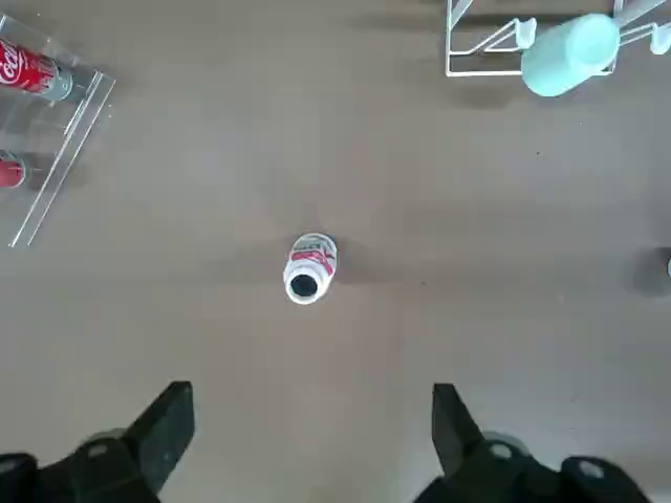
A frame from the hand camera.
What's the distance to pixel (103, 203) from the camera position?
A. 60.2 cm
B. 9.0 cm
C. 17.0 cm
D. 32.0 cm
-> A
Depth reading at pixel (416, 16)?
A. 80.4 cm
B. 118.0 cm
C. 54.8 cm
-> C
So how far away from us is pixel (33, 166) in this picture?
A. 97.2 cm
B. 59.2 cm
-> B
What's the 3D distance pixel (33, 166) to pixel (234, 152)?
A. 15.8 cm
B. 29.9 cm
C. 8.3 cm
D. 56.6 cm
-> B
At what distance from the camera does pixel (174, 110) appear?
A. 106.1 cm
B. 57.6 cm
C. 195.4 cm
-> B
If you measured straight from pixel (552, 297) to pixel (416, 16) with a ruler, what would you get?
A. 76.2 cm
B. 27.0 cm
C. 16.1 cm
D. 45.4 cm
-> D
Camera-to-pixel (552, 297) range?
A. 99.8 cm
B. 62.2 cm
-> B
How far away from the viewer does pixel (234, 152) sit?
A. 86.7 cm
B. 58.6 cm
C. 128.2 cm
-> B
